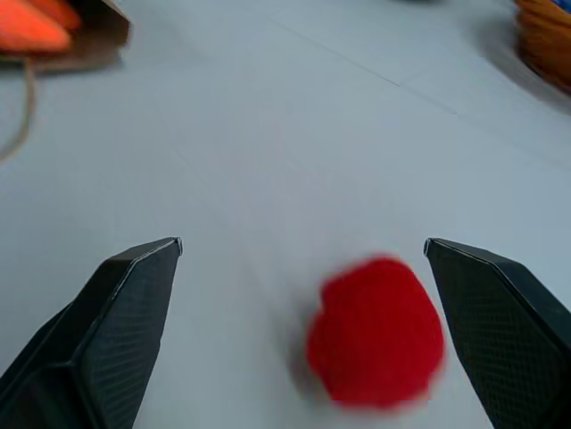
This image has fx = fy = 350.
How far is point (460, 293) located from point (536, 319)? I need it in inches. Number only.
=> 1.0
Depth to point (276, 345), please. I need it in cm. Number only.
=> 16.1
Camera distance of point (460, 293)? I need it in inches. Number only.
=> 3.3
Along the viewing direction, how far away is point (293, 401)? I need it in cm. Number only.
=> 14.5
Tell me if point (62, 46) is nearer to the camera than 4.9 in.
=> No.
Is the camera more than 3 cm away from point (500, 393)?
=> Yes.
